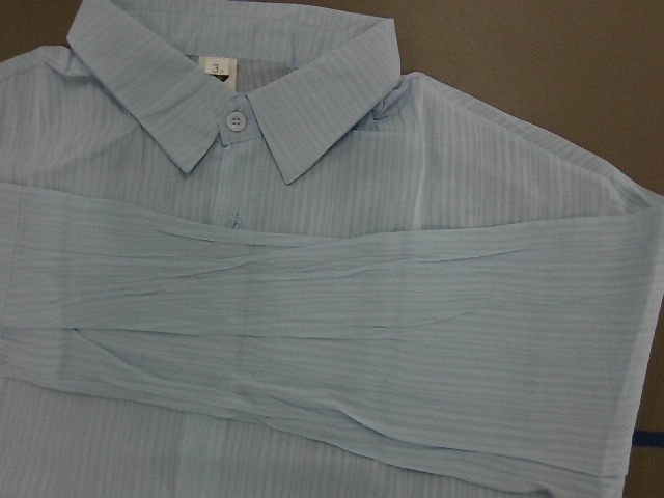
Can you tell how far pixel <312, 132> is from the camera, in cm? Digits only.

31.0

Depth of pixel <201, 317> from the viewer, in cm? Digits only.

30.3

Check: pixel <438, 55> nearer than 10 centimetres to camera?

No.

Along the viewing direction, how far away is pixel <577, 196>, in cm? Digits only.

31.0

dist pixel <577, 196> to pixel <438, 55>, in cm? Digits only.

13.0

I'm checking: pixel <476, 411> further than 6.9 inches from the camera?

Yes.

